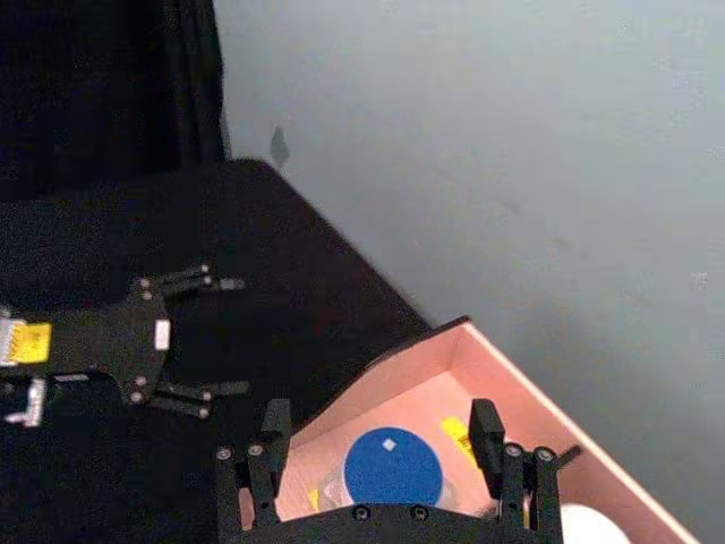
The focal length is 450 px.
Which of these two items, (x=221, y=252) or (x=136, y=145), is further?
(x=136, y=145)

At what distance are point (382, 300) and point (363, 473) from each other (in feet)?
1.031

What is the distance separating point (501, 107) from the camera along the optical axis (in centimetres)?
34.4

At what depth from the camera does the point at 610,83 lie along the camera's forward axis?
0.893 feet

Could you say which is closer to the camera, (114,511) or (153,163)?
(114,511)

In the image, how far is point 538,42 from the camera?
30.2cm

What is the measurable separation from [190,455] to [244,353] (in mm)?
114

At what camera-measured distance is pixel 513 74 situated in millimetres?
326

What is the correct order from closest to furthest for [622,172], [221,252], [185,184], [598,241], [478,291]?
[622,172] < [598,241] < [478,291] < [221,252] < [185,184]

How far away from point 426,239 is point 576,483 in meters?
0.271

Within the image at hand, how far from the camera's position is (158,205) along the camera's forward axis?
646mm

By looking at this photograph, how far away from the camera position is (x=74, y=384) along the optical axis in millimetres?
407

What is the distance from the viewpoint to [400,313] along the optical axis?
52.1 centimetres

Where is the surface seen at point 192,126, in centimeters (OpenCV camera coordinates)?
(-32.6, -28.4, 86.3)

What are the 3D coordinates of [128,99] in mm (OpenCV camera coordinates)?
(-408, -306, 782)

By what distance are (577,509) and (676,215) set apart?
0.188 meters

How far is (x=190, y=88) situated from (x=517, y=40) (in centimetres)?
68.6

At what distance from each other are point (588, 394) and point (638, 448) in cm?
4.9

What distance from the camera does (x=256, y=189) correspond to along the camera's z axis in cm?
70.0

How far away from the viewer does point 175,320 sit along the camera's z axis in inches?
18.86

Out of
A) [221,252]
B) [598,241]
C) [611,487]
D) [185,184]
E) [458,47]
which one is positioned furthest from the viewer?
[185,184]

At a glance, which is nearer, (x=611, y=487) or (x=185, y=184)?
(x=611, y=487)

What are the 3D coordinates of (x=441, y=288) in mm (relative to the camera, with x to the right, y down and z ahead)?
(88, 17, 483)
